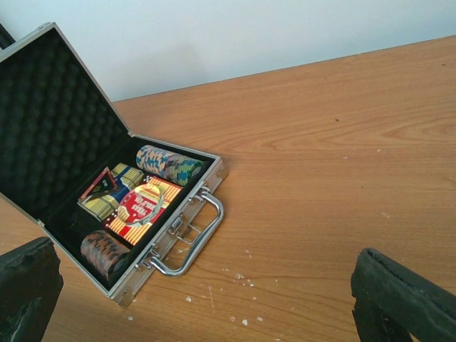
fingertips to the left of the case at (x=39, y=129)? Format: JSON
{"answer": false}
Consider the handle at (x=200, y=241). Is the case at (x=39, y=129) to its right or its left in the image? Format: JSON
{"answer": "left"}
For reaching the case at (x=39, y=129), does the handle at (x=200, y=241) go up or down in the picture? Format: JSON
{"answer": "up"}
